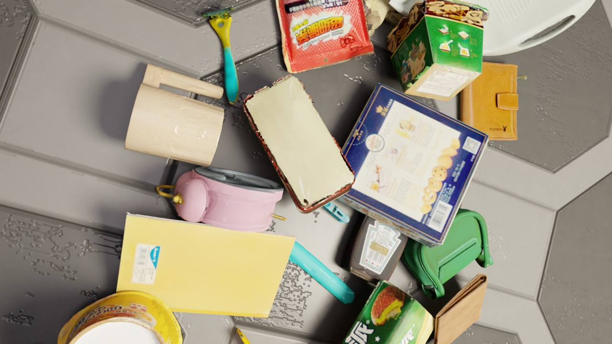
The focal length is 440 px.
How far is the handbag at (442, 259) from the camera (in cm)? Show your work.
Edge pixels: (410, 271), (485, 222)
True size ≈ 14.0 cm
Apparent size = √((485 - 410)² + (271 - 222)²) = 90 px
Depth = focal length · true size / apparent size = 440 · 14.0 / 90 = 68.4 cm
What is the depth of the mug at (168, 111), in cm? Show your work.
Edge pixels: (133, 105), (222, 127)
True size ≈ 11.7 cm
Apparent size = √((222 - 133)² + (127 - 105)²) = 92 px
Depth = focal length · true size / apparent size = 440 · 11.7 / 92 = 56.0 cm
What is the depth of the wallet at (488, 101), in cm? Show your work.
Edge pixels: (488, 62), (489, 139)
True size ≈ 13.1 cm
Apparent size = √((489 - 488)² + (139 - 62)²) = 77 px
Depth = focal length · true size / apparent size = 440 · 13.1 / 77 = 74.9 cm
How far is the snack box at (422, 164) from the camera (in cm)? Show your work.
Edge pixels: (347, 137), (464, 195)
True size ≈ 19.0 cm
Apparent size = √((464 - 347)² + (195 - 137)²) = 131 px
Depth = focal length · true size / apparent size = 440 · 19.0 / 131 = 63.8 cm
